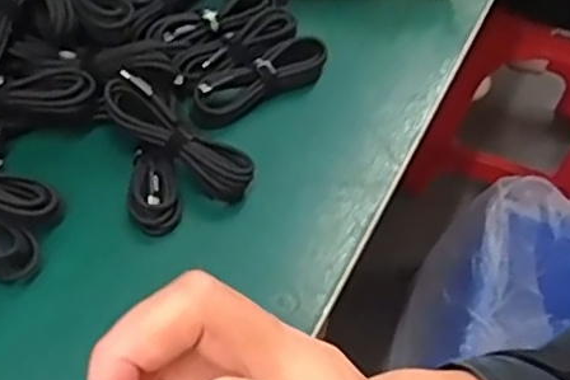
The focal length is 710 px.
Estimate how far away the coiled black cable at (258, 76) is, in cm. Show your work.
Edge pixels: (191, 111), (326, 47)
Physical size ≈ 10.8 cm
Apparent size = √((326 − 191)² + (111 − 47)²) = 149 px
Distance = focal length × physical size / apparent size = 710 × 10.8 / 149 = 51.5 cm
